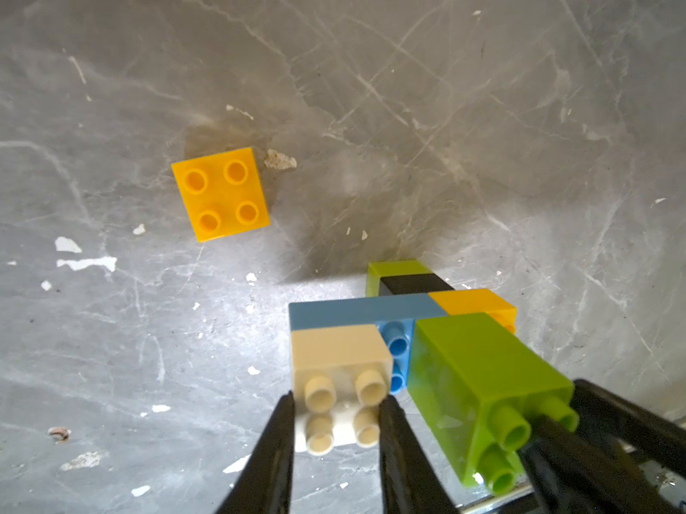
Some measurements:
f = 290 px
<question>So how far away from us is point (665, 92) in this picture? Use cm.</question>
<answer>18.2 cm</answer>
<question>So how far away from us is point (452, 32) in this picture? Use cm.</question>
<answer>13.8 cm</answer>
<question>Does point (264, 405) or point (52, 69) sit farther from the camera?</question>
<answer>point (264, 405)</answer>
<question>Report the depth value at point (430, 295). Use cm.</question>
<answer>12.9 cm</answer>
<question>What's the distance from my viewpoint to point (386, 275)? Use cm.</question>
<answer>15.3 cm</answer>
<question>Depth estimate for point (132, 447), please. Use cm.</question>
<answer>16.4 cm</answer>
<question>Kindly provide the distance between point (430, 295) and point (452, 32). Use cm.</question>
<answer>11.8 cm</answer>
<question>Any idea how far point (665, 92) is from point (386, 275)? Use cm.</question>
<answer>20.5 cm</answer>
